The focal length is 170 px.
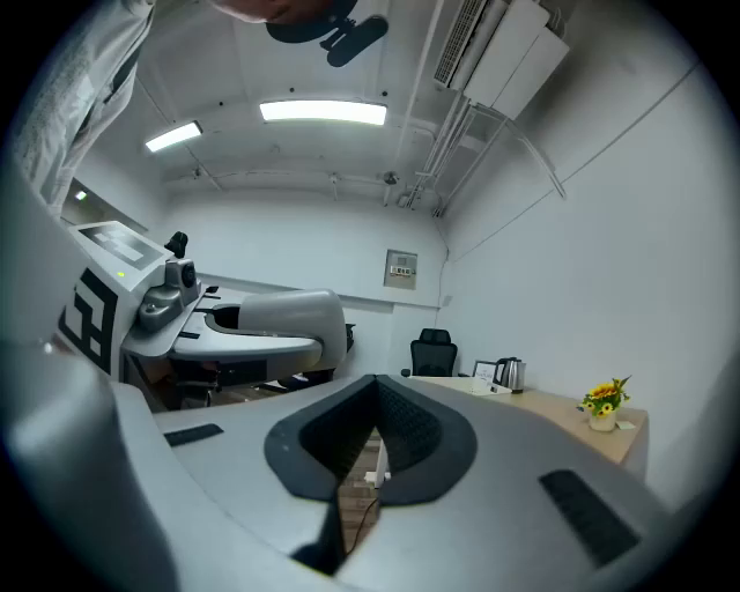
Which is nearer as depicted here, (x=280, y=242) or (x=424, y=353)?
(x=424, y=353)

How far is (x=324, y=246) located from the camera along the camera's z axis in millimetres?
2423

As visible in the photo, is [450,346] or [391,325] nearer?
[450,346]

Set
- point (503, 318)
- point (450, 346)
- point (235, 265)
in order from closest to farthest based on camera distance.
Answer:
1. point (503, 318)
2. point (450, 346)
3. point (235, 265)

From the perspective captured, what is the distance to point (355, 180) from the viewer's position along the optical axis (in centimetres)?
215.5

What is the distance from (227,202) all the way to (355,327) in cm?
317.1

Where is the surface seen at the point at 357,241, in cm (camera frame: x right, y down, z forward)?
(-21.5, -77.1, 246.4)

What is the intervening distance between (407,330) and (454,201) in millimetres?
1985

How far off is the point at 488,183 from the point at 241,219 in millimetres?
3566

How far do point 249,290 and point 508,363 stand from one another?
310.8cm

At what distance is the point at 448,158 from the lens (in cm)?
162.4

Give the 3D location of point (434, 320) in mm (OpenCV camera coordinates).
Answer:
(884, 383, 2422)

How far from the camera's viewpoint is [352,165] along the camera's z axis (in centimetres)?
208.8

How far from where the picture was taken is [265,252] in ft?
7.723

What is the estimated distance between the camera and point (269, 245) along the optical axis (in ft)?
7.773

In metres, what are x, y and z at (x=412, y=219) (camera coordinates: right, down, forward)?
(0.615, -1.172, 2.566)

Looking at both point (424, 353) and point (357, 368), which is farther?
point (357, 368)

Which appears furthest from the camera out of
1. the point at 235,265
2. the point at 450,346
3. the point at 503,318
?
the point at 235,265

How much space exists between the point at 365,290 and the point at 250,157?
8.865ft

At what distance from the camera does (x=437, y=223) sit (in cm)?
258.2

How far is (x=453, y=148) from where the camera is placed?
148.1 cm

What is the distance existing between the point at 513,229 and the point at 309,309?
1.793 meters

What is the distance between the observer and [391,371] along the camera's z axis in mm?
2307
